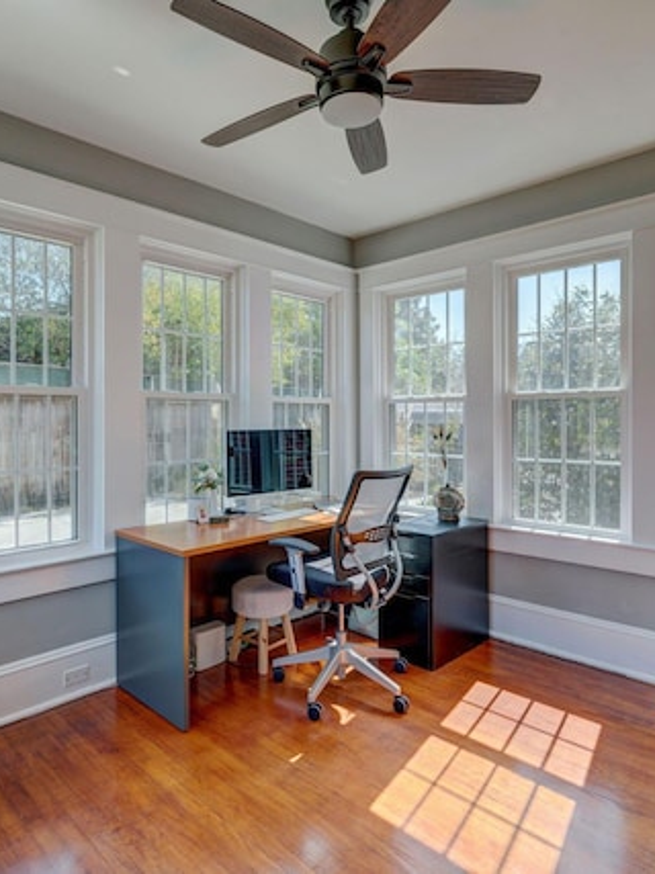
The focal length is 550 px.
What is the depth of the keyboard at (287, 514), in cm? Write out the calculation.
Edge pixels: (258, 519), (316, 509)
Physical span ≈ 35.5 cm
Span in pixels = √((316 - 258)² + (519 - 509)²) = 59 px
Depth = focal length · physical span / span in pixels = 550 · 35.5 / 59 = 330.9 cm
